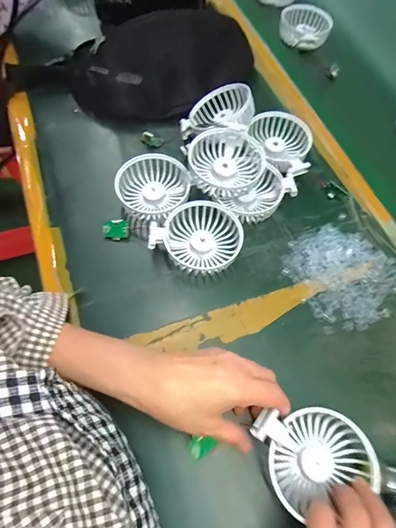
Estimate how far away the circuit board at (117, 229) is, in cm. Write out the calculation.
Edge pixels: (102, 230), (129, 230)
True size ≈ 3.4 cm
Size in the image = 129 - 102 = 27 px
Focal length ≈ 340 px
Distance from the camera = focal length × true size / size in the image = 340 × 3.4 / 27 = 42.8 cm
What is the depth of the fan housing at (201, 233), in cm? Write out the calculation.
Edge pixels: (148, 237), (244, 237)
True size ≈ 11.4 cm
Size in the image = 244 - 148 = 96 px
Distance from the camera = focal length × true size / size in the image = 340 × 11.4 / 96 = 40.4 cm
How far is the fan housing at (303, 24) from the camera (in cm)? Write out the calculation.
Edge pixels: (279, 25), (333, 25)
True size ≈ 9.7 cm
Size in the image = 333 - 279 = 54 px
Distance from the camera = focal length × true size / size in the image = 340 × 9.7 / 54 = 61.1 cm
